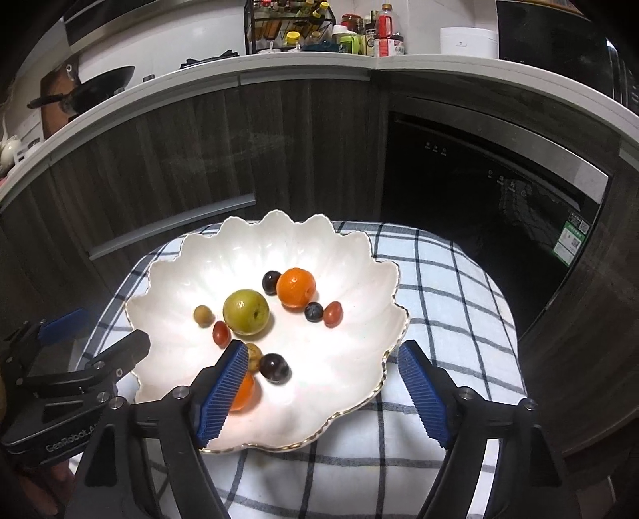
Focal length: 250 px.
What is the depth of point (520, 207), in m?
0.331
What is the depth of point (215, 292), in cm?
29.7
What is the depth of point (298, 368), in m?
0.227
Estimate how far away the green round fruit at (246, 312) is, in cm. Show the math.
Physical span ≈ 4.6 cm
Edge pixels: (246, 289), (246, 335)
Apparent span = 335 - 289 = 46 px
Distance = focal length × physical span / apparent span = 250 × 4.6 / 46 = 25.0 cm
